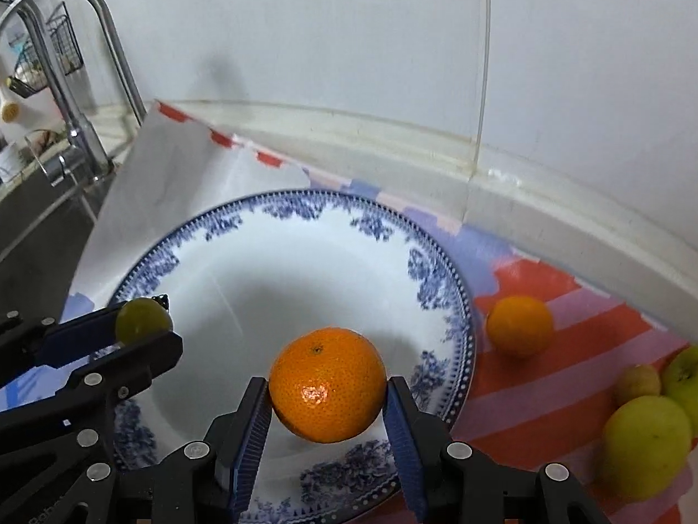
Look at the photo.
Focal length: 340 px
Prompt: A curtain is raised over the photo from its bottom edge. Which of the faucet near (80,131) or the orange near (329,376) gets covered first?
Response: the orange

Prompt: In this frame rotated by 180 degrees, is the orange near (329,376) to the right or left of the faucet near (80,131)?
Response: left

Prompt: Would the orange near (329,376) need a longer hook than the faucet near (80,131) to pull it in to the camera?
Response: no

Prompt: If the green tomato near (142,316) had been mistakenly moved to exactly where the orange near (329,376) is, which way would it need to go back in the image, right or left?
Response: left

